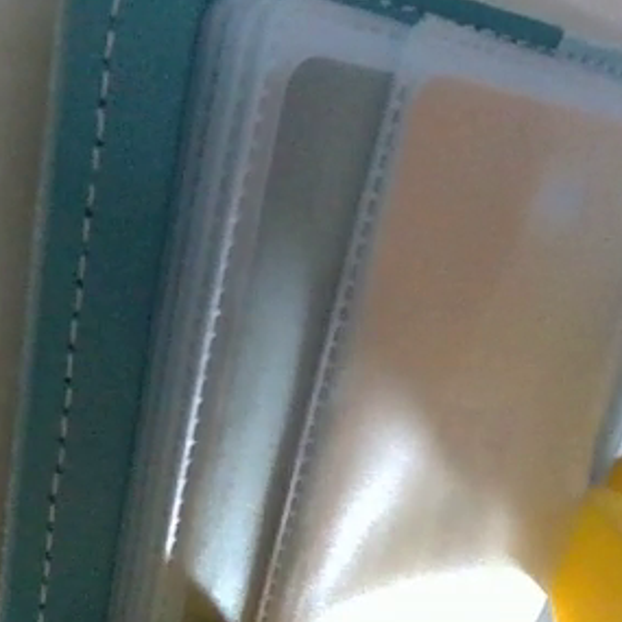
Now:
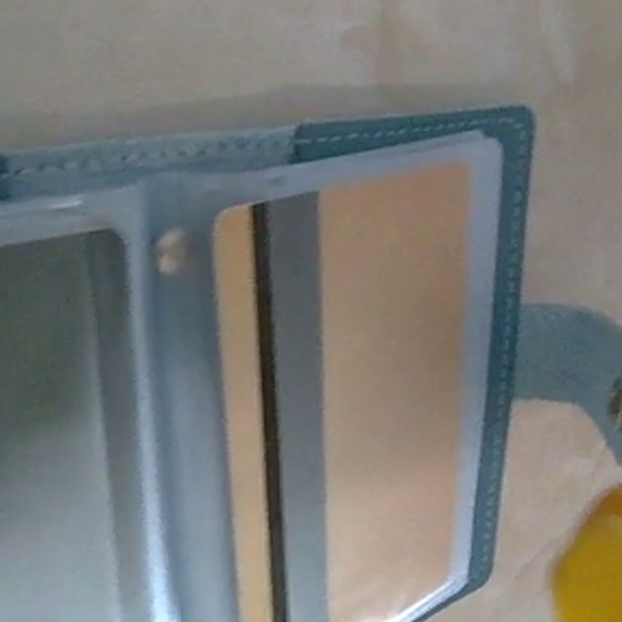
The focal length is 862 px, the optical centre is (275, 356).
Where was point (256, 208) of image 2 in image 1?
moved
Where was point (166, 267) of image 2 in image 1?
moved
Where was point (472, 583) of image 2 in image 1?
out of view
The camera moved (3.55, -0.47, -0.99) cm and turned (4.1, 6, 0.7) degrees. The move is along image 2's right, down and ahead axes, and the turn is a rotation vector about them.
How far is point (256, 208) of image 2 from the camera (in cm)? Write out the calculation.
In image 1: it moved, so can't triangulate
Depth by eye ≈ 11.5 cm
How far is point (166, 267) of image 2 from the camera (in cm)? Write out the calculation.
In image 1: it moved, so can't triangulate
Depth by eye ≈ 10.9 cm
